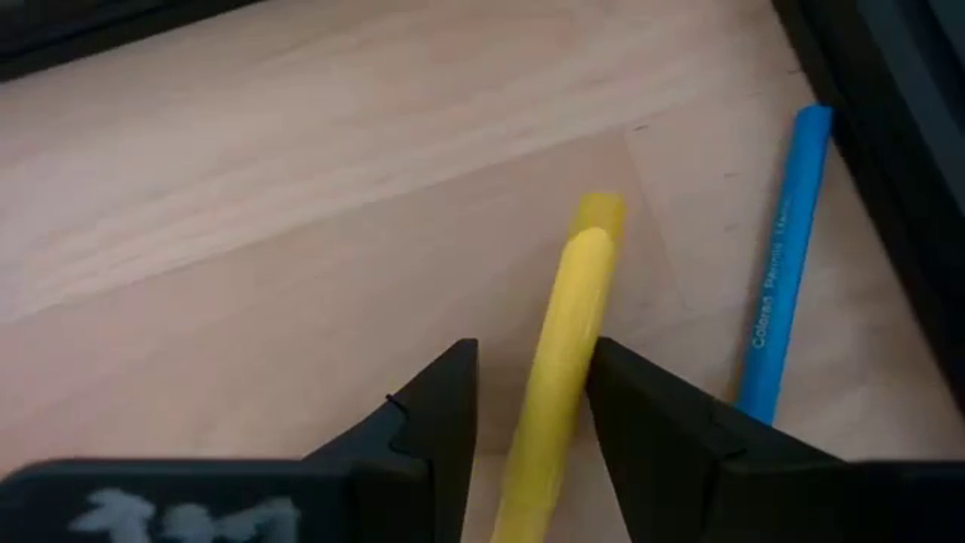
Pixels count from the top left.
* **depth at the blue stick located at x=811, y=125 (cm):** 11
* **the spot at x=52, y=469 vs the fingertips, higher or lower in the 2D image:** lower
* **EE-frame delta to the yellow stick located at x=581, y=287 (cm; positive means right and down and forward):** [+1, -2, -1]
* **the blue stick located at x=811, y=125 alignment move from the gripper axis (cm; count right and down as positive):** [+6, -5]
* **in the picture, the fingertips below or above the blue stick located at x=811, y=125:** below
